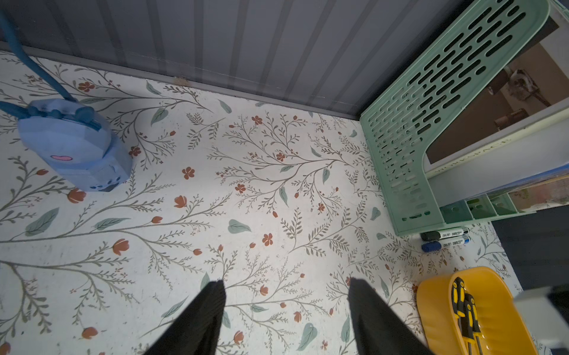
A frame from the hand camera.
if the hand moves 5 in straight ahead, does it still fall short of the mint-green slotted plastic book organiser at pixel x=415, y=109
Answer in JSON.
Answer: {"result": true}
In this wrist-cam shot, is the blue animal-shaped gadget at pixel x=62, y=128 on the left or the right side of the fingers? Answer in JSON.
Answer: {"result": "left"}
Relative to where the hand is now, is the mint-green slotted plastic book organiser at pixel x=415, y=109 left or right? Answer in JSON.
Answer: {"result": "right"}
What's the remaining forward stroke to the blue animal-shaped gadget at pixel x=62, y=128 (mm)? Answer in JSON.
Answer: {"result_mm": 95}
